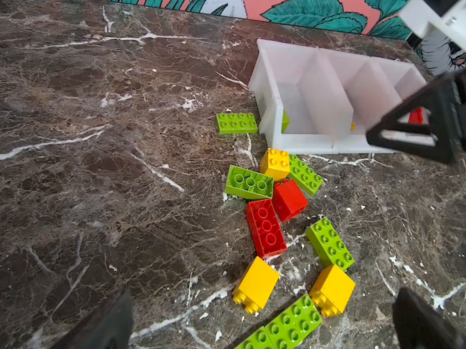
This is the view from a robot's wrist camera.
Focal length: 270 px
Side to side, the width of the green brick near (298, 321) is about 3.5 cm.
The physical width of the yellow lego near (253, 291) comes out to 3.3 cm.
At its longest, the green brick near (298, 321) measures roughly 6.0 cm.
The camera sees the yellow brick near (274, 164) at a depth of 36.5 cm.
